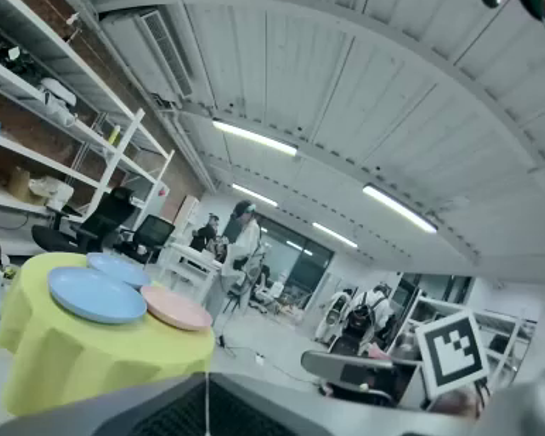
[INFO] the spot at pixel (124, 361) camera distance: 0.25 m
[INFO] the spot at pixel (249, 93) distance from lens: 2.71 m
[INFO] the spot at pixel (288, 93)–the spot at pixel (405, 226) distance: 3.15 m
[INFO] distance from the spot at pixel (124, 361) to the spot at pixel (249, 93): 3.08 m
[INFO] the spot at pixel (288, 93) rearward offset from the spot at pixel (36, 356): 2.34 m
